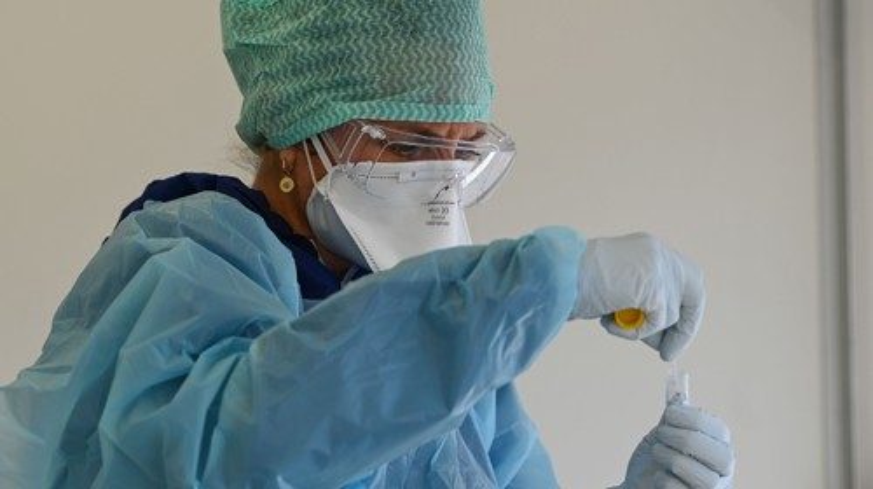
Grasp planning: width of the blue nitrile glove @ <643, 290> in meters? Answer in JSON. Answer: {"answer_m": 0.10}
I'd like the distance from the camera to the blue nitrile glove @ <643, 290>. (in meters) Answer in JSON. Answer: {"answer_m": 1.44}
